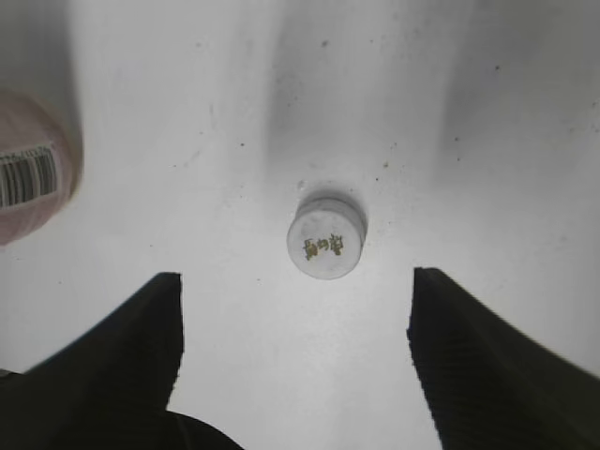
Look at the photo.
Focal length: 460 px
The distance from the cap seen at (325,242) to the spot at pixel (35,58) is 0.139 m.
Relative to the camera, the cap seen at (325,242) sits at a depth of 0.173 m.
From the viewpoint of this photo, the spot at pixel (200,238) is 0.198 m away.
